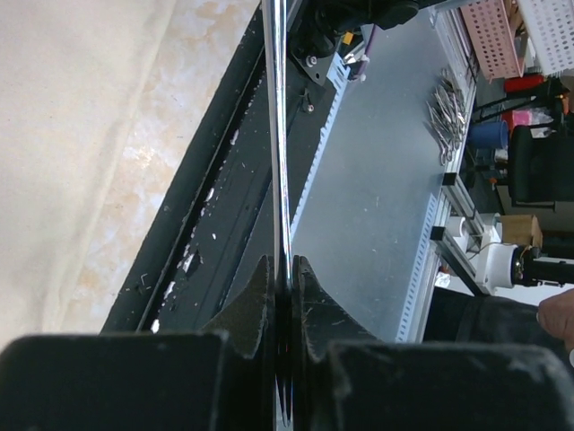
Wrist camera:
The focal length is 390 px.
Q1. How far does the camera sit from the point at (493, 399)? Tell me briefly.
A1. The depth is 0.030 metres.

Q2. am i right that the point at (0, 171) is further from camera than the point at (111, 397)
A2. Yep.

Q3. The point at (122, 190): less than 0.42 metres from camera?
A3. Yep.

